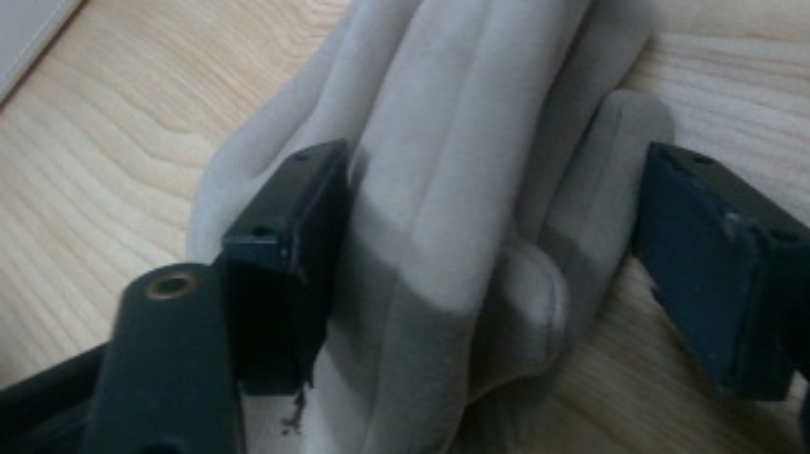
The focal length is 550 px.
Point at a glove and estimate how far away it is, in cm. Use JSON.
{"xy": [470, 66], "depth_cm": 7.7}
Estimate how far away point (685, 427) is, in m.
0.09
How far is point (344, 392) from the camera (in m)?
0.08
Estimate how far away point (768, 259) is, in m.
0.06
